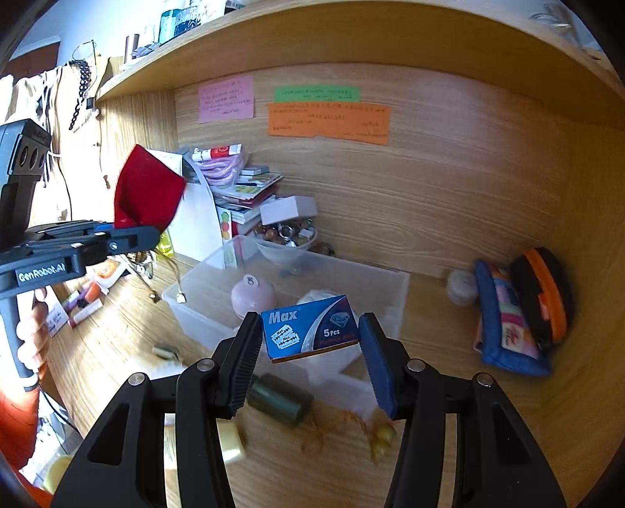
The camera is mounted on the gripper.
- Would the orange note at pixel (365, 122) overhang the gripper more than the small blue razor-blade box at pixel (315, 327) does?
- yes
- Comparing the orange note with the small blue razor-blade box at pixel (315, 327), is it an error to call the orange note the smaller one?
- yes
